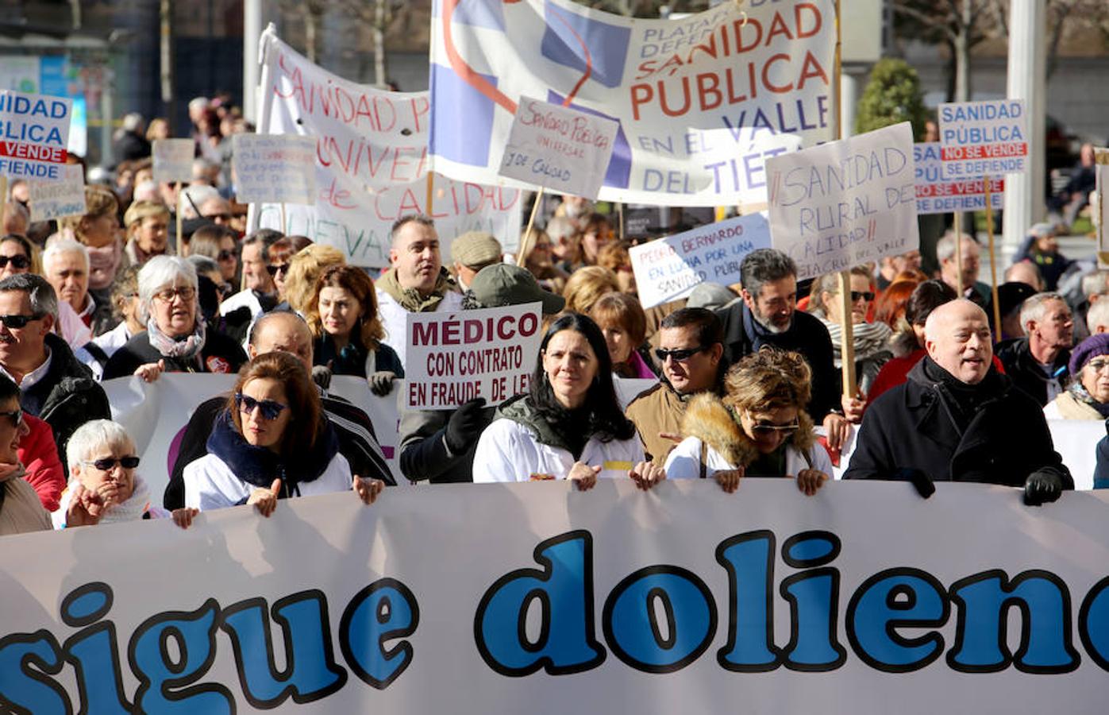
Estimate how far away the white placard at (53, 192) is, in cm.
1962.5
